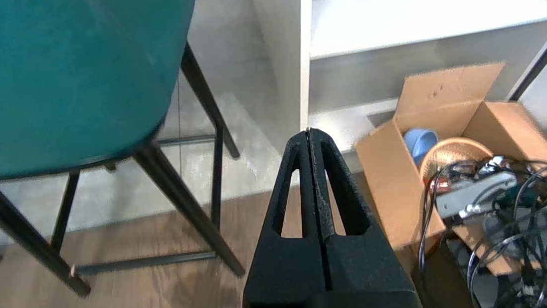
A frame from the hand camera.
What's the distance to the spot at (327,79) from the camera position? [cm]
105.6 centimetres
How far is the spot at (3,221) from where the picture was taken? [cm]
56.4 centimetres
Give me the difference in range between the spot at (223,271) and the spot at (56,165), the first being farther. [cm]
49.1 centimetres
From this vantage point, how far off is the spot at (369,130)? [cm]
92.3 centimetres
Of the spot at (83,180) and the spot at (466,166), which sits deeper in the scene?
The spot at (83,180)
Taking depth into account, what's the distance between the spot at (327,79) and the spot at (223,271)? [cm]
66.6 centimetres
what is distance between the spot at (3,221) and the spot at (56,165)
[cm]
32.2 centimetres
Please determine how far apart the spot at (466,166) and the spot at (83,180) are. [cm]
112.2 centimetres
